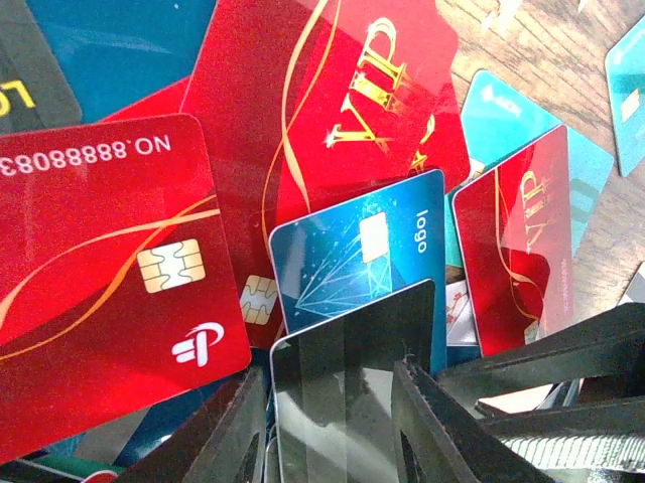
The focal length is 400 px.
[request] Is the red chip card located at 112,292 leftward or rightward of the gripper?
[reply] Left.
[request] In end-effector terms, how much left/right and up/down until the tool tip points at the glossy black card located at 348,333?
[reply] 0.005 m to the right, 0.012 m up.
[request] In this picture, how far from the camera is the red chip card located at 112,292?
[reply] 0.070 m.
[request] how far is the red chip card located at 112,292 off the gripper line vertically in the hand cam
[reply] 0.034 m up.
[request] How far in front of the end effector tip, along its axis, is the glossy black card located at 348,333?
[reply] 0.006 m.
